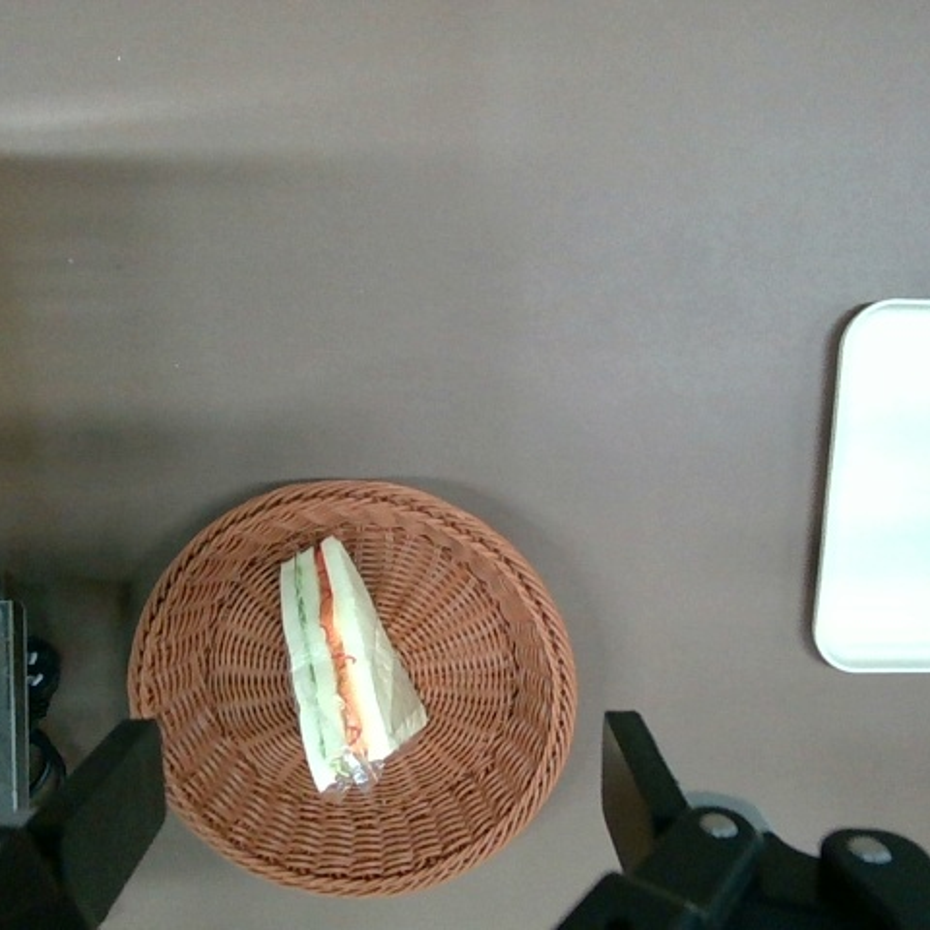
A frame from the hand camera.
tcp to the basket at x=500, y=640 along the approach axis, how far
13.7 inches

